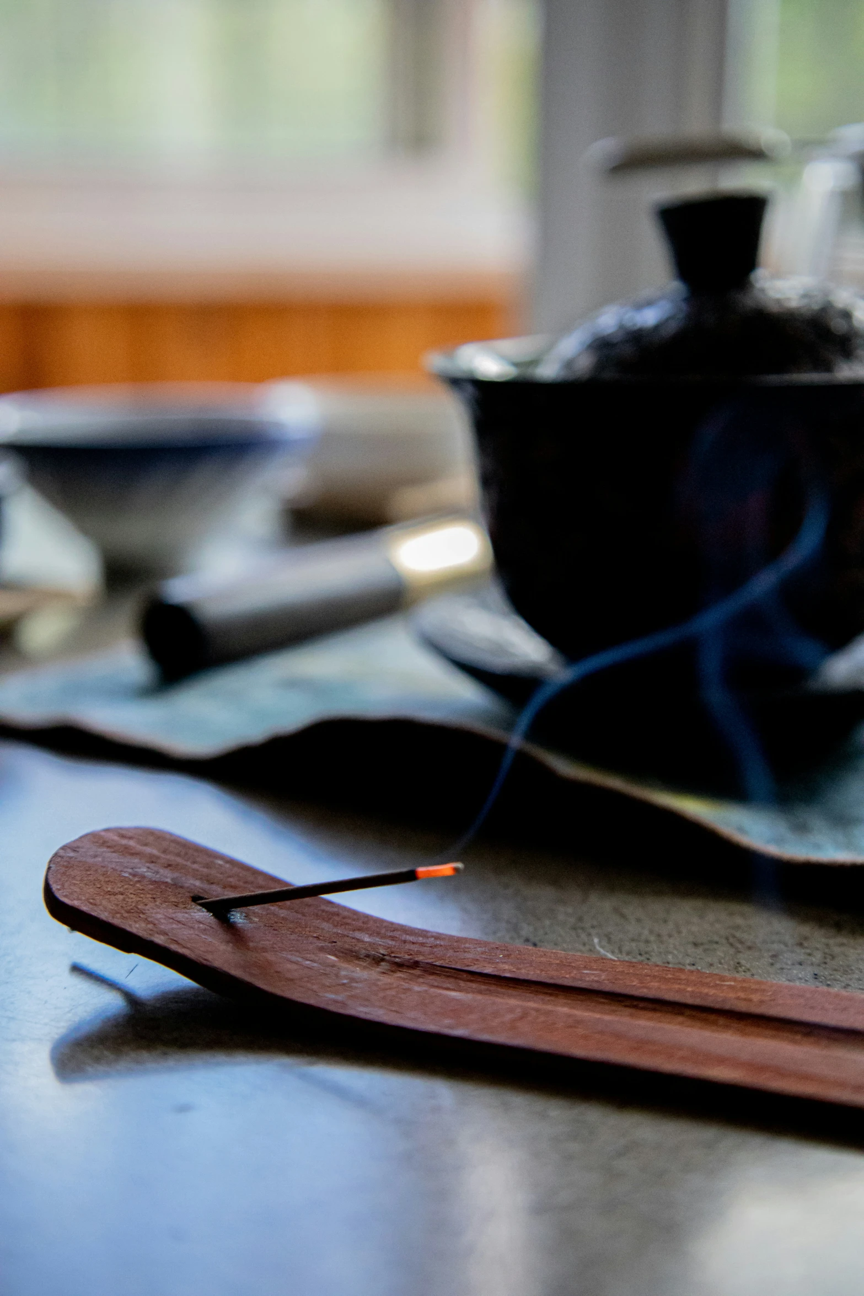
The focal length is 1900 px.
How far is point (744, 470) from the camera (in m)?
0.367
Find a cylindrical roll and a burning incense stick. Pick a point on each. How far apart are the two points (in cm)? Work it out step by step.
Cylindrical roll: at (305, 594), depth ≈ 49.1 cm
Burning incense stick: at (324, 889), depth ≈ 30.8 cm
Gap in the image plane ≈ 5.5 cm
Depth gap = 49.1 - 30.8 = 18.3 cm
Distance = √(gap in the image plane² + depth gap²) = √(5.5² + 18.3²) = 19.1 cm
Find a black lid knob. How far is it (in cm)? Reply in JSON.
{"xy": [714, 239], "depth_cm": 38.4}
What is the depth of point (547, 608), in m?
0.388
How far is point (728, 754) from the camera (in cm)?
38.8
